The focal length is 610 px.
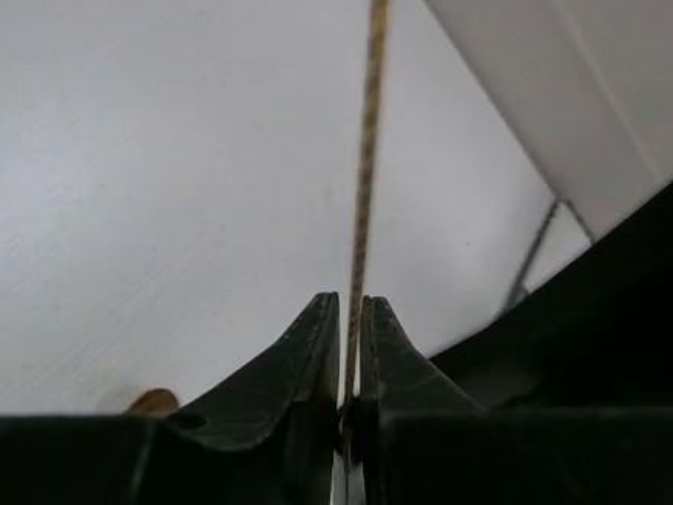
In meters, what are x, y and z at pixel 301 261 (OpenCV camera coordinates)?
(-0.031, 0.008, 0.549)

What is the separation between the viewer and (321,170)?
1.934 feet

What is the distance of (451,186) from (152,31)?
14.43 inches

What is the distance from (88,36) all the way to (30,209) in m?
0.151

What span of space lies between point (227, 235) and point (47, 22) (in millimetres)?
209

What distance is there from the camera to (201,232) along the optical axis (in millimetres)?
496

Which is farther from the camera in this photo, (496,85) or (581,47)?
(496,85)

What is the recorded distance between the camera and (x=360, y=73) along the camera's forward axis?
2.156 ft

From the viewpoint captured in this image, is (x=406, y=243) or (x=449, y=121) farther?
(x=449, y=121)

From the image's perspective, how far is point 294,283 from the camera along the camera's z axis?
538mm

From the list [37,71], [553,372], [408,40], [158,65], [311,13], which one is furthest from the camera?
[408,40]

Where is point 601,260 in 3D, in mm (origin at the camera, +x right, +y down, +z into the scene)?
(67, 2, 149)

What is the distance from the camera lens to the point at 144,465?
0.034 metres

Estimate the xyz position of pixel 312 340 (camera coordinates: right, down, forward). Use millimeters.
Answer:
(-4, 16, 110)

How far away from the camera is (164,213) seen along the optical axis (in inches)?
18.90

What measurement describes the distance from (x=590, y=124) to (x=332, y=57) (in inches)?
15.37

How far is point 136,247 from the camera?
46.0 cm

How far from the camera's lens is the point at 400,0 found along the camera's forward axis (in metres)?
0.734

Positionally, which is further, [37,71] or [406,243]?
[406,243]

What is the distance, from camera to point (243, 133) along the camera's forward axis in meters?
0.544

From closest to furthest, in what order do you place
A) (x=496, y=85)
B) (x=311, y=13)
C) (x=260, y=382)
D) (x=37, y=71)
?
(x=260, y=382), (x=37, y=71), (x=311, y=13), (x=496, y=85)

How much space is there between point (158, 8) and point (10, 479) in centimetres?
55.4

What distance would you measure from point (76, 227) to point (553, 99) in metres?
0.637
